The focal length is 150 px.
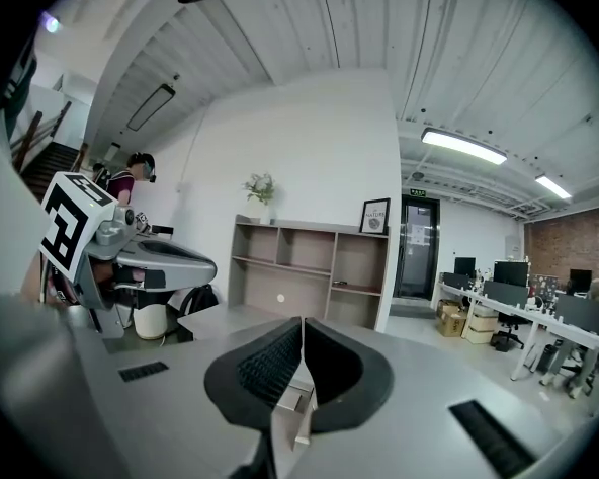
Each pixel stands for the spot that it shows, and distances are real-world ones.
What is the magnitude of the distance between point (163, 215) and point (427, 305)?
481.1 centimetres

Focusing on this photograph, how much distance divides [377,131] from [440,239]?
321.8cm

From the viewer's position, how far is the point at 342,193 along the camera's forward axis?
0.828 m

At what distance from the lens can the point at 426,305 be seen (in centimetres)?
259.3

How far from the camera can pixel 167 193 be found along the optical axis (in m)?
1.342

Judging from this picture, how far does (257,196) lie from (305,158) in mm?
397

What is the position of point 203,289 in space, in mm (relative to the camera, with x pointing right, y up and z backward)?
(-682, -350, -954)

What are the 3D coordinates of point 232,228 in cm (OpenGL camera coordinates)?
(-47.4, 7.9, -102.2)

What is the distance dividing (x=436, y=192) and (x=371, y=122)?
285.3 cm

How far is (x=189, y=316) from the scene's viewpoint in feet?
2.096

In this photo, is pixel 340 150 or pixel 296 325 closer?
pixel 296 325

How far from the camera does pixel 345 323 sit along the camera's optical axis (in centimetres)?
76.2

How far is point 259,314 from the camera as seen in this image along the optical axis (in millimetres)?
848

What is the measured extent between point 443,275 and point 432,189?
1.815 meters

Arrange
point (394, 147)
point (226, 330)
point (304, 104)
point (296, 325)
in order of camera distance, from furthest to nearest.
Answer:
point (304, 104)
point (394, 147)
point (226, 330)
point (296, 325)

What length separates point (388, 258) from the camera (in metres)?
0.631

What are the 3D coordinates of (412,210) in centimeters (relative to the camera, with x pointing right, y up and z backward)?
(252.0, 66.9, -289.8)

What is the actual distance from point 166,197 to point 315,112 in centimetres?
169.4

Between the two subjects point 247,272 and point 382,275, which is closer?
point 382,275

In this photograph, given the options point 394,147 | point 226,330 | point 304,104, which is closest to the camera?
point 226,330

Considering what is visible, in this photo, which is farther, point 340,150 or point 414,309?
point 414,309

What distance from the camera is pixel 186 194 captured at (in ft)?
4.009

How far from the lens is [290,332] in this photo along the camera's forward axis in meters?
0.090
